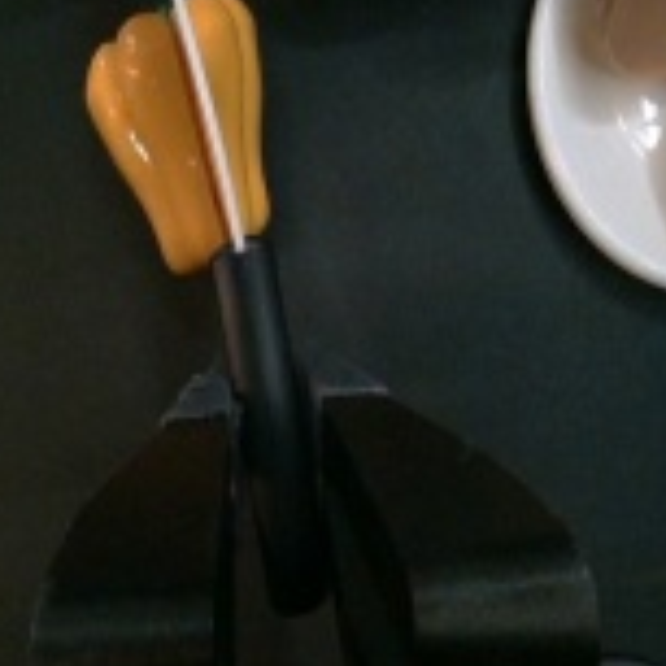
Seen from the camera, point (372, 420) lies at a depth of 10.8cm.
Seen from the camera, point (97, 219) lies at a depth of 23.7cm.
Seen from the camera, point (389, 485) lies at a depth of 9.2cm.
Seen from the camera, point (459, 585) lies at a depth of 7.6cm.
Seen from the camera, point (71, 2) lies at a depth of 24.0cm.
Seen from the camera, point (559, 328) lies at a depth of 22.3cm.
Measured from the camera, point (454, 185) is 22.7cm away.
